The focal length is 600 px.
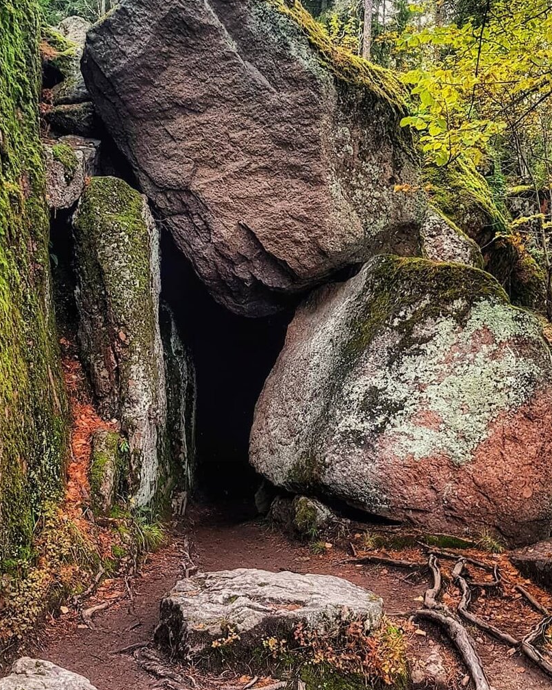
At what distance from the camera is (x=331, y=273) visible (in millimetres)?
9396

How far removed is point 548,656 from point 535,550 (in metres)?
1.61

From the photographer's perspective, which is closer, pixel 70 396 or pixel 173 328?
pixel 70 396

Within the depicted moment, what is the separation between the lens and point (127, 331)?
7850 millimetres

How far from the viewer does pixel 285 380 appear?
8.99 meters

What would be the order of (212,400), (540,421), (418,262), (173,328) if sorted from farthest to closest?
(212,400), (173,328), (418,262), (540,421)

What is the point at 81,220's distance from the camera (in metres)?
8.11

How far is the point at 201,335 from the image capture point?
1191cm

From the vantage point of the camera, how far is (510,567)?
21.1 feet

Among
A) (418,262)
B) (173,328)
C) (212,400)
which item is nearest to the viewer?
(418,262)

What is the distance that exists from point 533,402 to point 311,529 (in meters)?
3.13

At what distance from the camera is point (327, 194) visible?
8.68 meters

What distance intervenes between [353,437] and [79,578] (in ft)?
12.0

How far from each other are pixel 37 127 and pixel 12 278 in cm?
276

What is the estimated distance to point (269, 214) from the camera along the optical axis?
29.0 feet

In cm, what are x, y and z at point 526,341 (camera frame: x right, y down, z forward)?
(307, -5, 739)

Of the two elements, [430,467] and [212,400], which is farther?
[212,400]

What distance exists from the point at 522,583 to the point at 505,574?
188mm

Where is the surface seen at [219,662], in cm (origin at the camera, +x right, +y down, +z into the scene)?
(-40, 226, 422)

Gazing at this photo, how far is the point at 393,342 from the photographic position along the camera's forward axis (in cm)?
795

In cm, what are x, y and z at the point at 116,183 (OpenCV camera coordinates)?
(-228, -232, 855)

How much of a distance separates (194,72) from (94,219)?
2.49m
